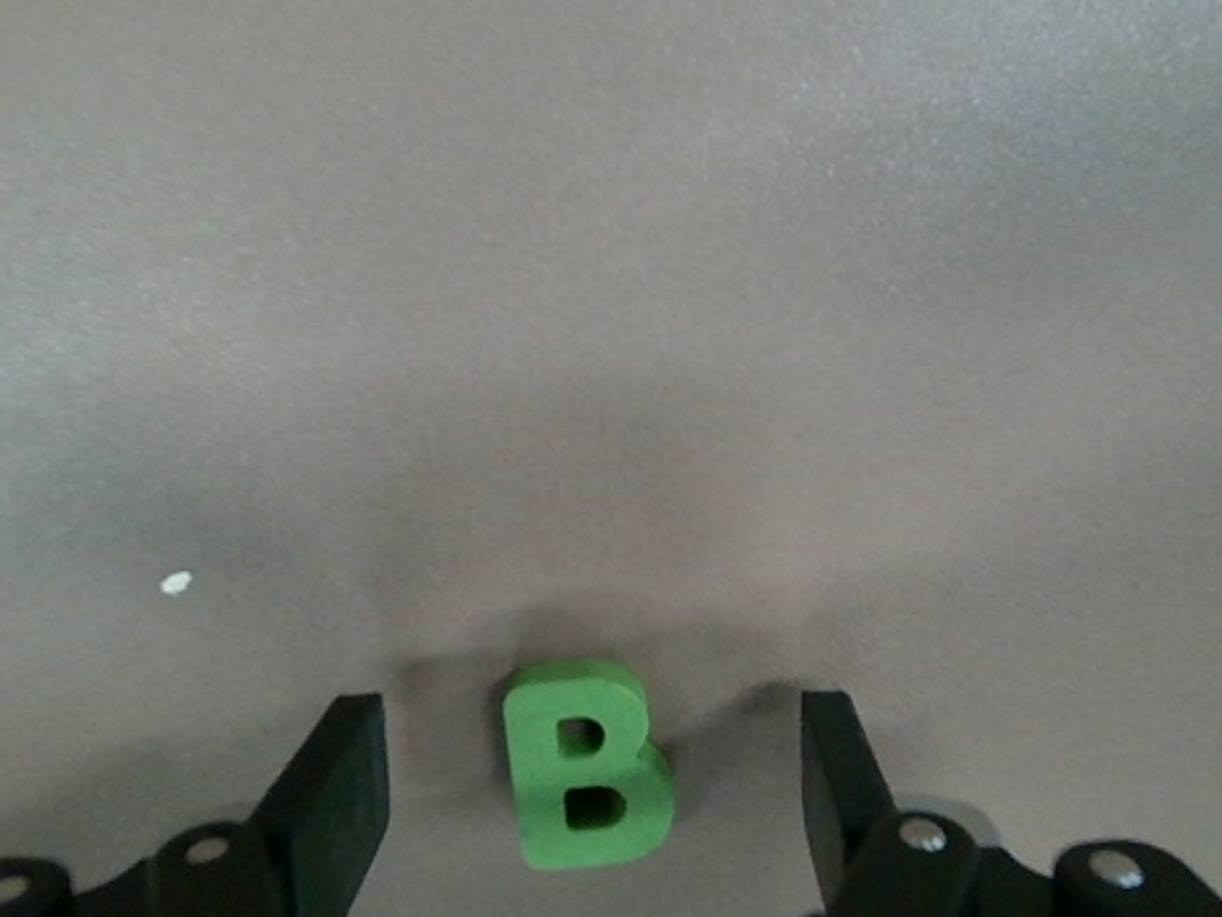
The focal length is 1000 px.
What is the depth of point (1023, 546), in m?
0.160
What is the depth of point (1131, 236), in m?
0.155
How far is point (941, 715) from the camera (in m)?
0.163
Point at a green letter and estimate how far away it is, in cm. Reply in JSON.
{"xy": [585, 764], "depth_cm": 15.4}
